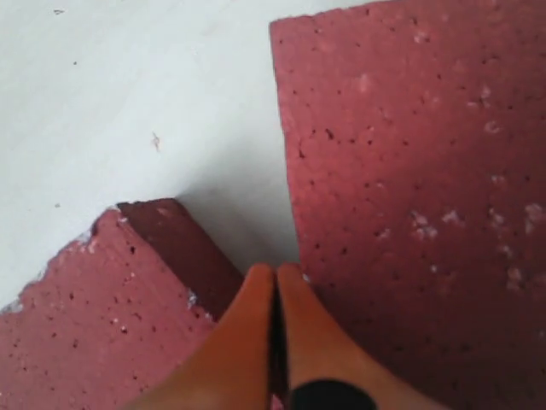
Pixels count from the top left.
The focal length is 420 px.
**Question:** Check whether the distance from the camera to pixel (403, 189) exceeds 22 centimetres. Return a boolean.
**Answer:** false

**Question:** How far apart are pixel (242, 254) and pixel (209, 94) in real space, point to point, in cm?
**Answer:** My estimate is 6.6 centimetres.

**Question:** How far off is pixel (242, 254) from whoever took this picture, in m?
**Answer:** I'd estimate 0.169 metres.

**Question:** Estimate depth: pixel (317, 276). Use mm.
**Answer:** I'd estimate 108 millimetres.

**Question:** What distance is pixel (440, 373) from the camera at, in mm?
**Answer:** About 102 millimetres.

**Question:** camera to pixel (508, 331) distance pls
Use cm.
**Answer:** I'd say 10.0 centimetres.

